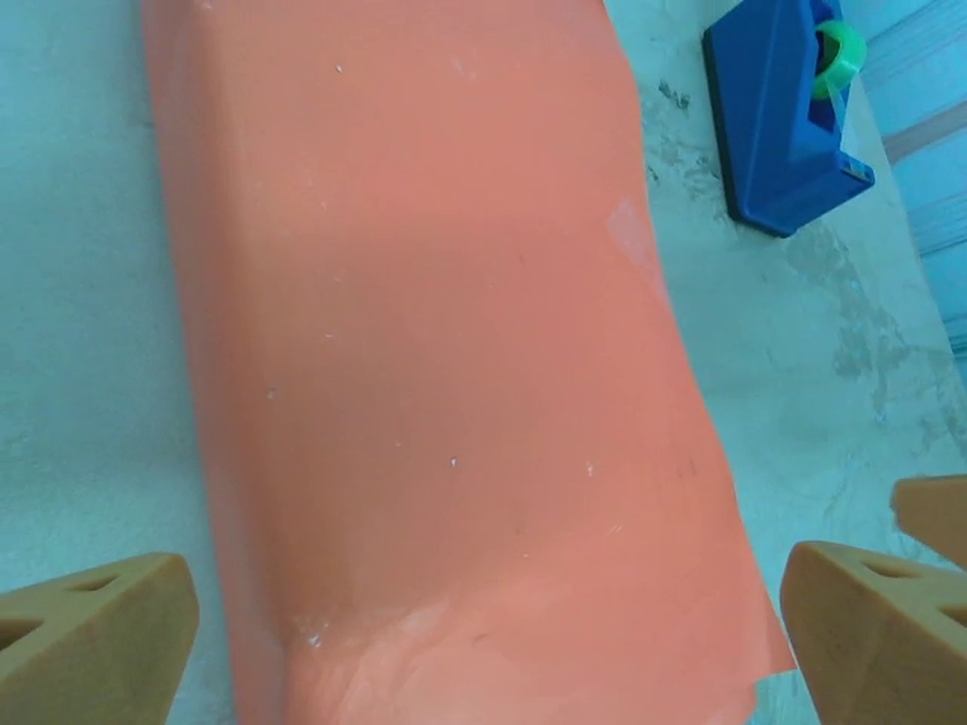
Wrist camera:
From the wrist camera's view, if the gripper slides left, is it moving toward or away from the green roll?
Away from
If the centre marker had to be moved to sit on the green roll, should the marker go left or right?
Right
